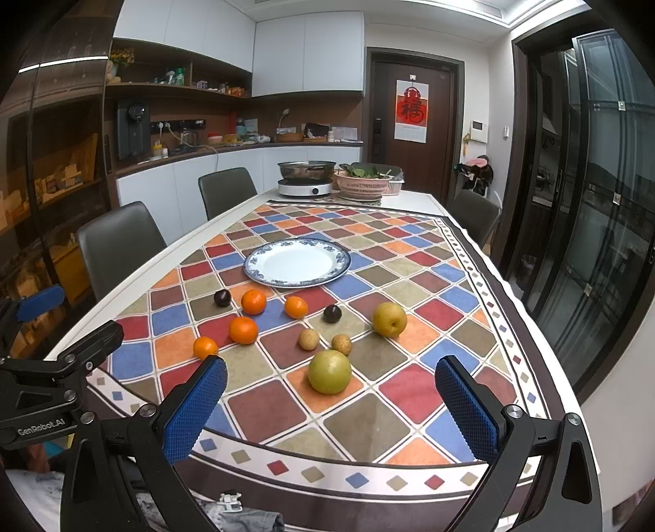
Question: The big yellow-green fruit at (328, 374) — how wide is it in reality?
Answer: Looks like 0.045 metres.

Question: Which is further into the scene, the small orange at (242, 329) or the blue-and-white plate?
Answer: the blue-and-white plate

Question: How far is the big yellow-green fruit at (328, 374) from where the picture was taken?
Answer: The big yellow-green fruit at (328, 374) sits about 0.247 metres away.

